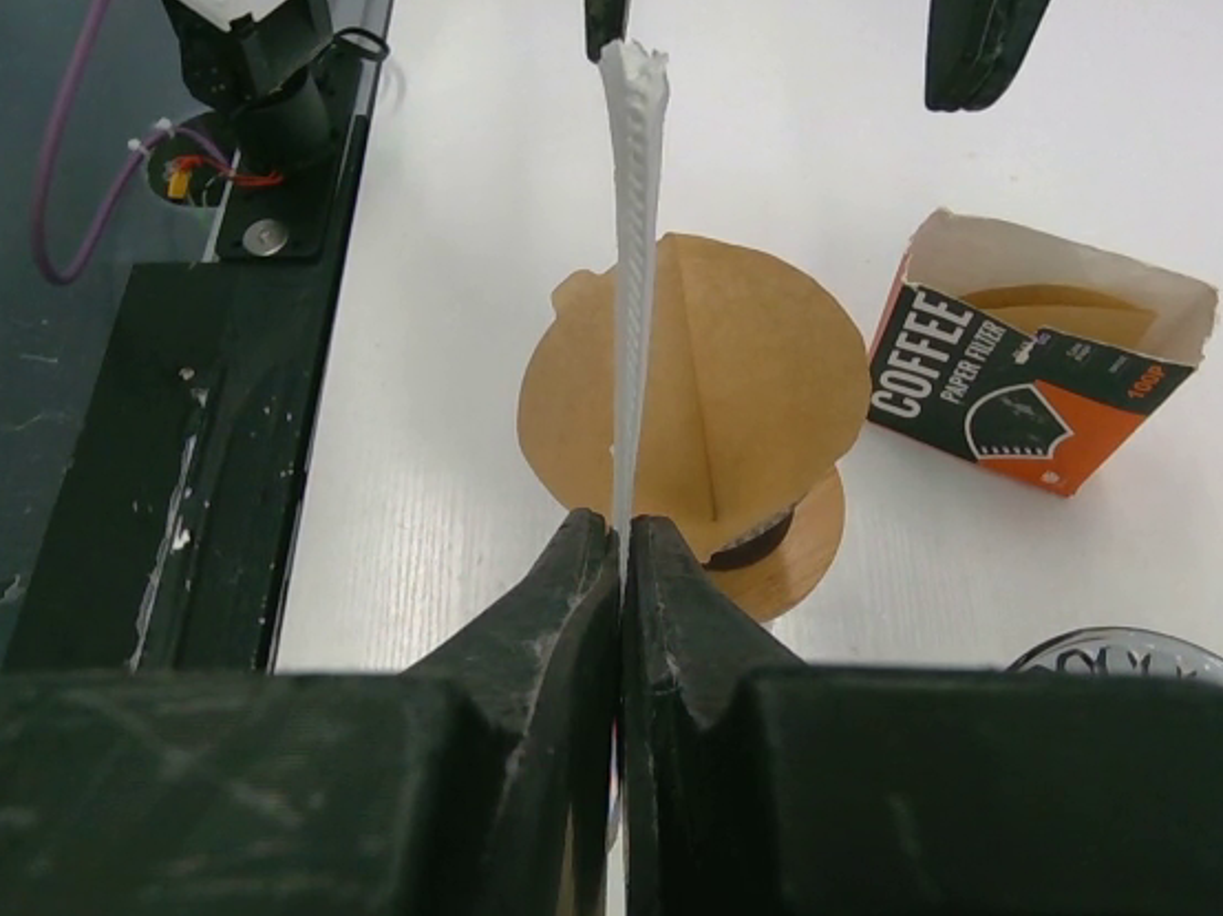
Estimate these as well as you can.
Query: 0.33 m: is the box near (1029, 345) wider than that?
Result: no
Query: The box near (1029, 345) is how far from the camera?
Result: approximately 0.400 m
